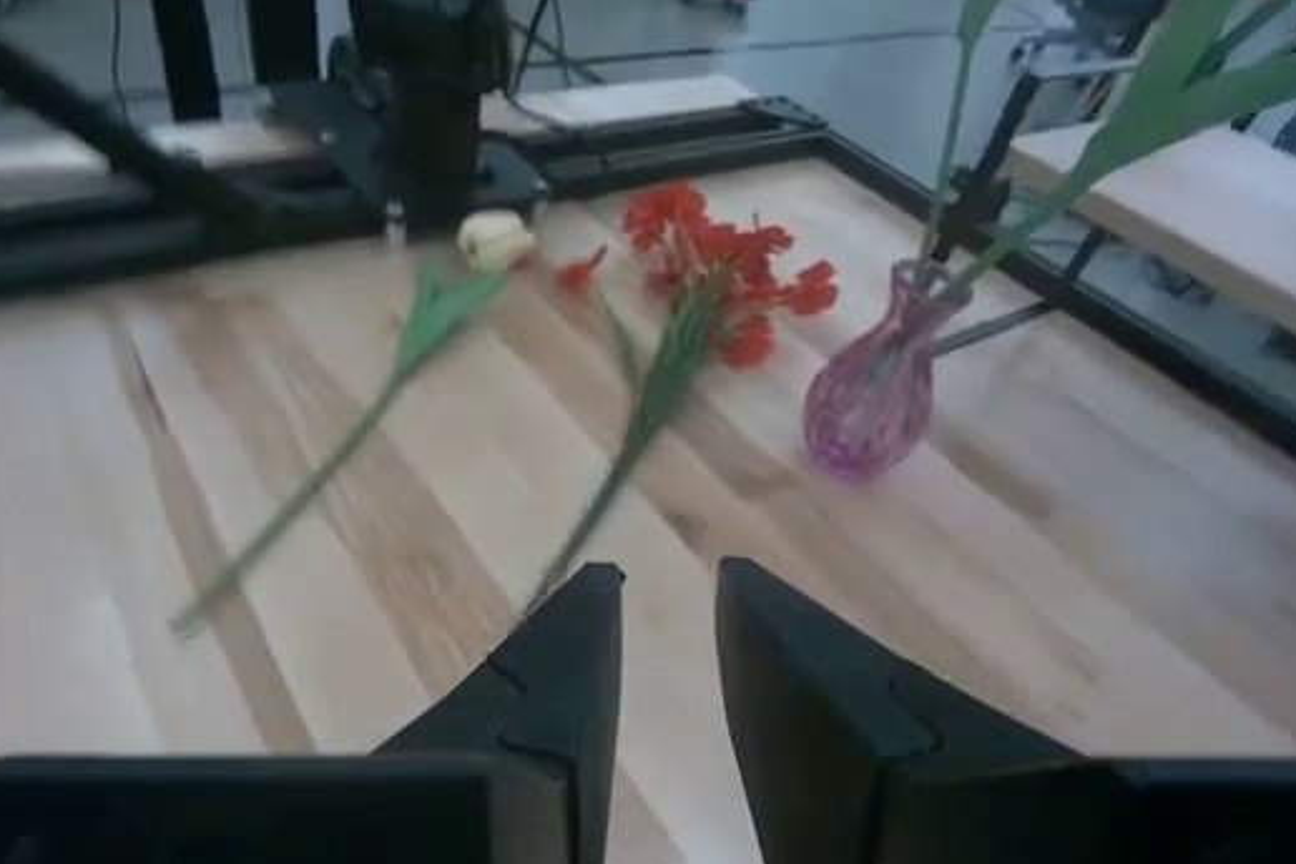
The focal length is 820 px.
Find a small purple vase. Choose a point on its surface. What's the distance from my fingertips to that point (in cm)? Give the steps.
Where the fingertips would meet: at (669, 587), depth ≈ 10.9 cm
Small purple vase: at (870, 395), depth ≈ 39.4 cm
Forward = object depth - fingertip depth = 39.4 - 10.9 = 28.5 cm
Right of the fingertips ≈ 12.5 cm
Down from the fingertips ≈ -4.4 cm
Distance = sqrt(forward^2 + right^2 + down^2) = sqrt(28.5^2 + 12.5^2 + (-4.4)^2) = 31.4 cm
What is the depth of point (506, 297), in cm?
49.4
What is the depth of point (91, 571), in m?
0.317
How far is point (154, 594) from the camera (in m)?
0.314
